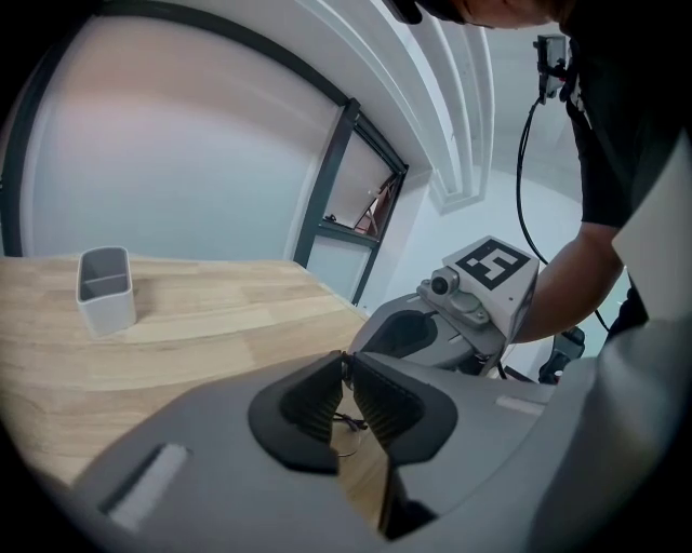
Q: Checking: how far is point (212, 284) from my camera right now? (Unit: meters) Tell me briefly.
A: Point (212, 284) has a depth from the camera of 0.327 meters.
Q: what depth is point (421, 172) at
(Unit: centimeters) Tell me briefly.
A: Looking through the camera, point (421, 172) is about 143.5 centimeters away.
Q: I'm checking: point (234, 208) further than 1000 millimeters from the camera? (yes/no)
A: no
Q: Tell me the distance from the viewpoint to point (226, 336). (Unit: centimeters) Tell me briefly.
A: The range from the camera to point (226, 336) is 22.1 centimeters.
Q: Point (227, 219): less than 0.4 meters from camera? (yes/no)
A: no
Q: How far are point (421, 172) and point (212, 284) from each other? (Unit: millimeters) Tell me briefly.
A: The actual distance between point (421, 172) and point (212, 284) is close to 1895 millimeters.
